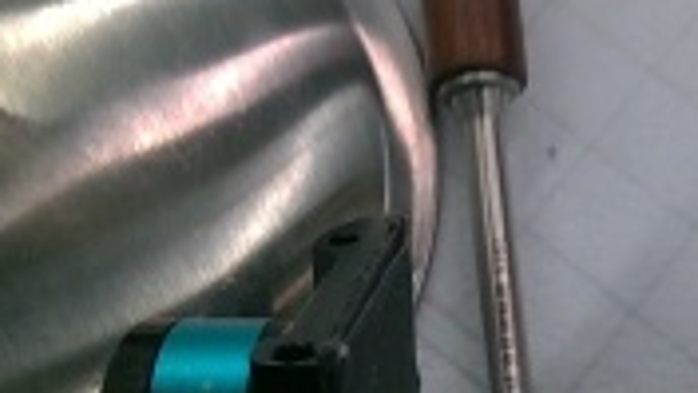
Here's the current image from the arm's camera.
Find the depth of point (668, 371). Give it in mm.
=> 139 mm
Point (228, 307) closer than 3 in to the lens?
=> no
